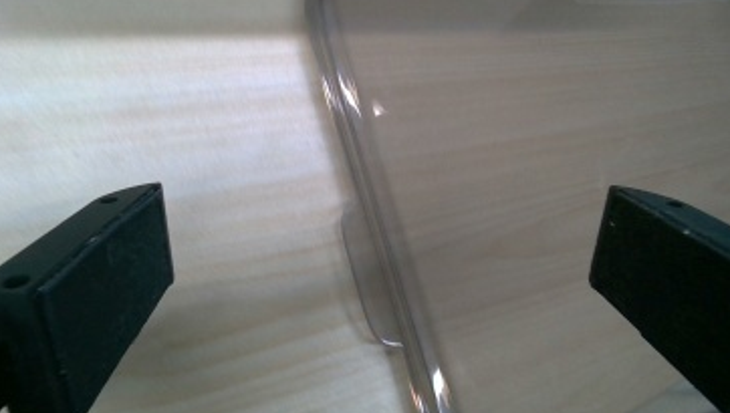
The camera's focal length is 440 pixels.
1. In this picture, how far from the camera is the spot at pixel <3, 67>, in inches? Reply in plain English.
The depth of the spot at pixel <3, 67> is 4.4 inches.
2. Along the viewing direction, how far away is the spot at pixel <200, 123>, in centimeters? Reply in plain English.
From where the picture was taken, the spot at pixel <200, 123> is about 12.9 centimeters away.
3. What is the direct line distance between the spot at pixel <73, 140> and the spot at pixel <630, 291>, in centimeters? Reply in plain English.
The real-world distance between the spot at pixel <73, 140> and the spot at pixel <630, 291> is approximately 13.6 centimeters.
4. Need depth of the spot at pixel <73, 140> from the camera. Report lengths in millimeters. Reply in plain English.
Relative to the camera, the spot at pixel <73, 140> sits at a depth of 114 millimeters.
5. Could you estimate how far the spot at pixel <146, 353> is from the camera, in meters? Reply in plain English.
The distance between the lens and the spot at pixel <146, 353> is 0.108 meters.
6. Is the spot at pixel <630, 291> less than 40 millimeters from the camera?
Nope
